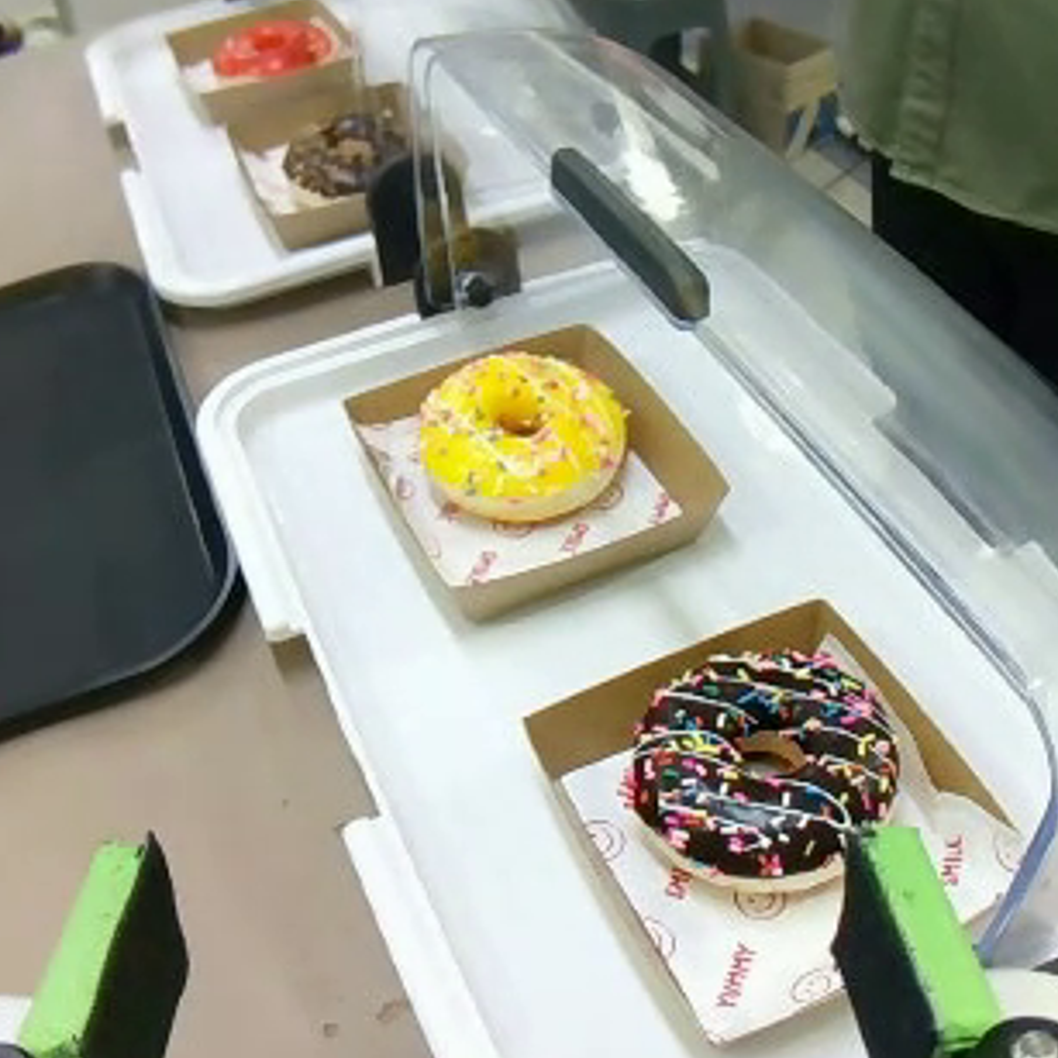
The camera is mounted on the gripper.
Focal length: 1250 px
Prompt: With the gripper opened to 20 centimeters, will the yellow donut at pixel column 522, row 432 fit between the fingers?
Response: yes

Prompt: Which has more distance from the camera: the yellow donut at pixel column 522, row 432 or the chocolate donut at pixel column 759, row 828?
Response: the yellow donut

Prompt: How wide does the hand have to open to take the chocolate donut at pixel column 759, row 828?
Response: 9.2 centimeters

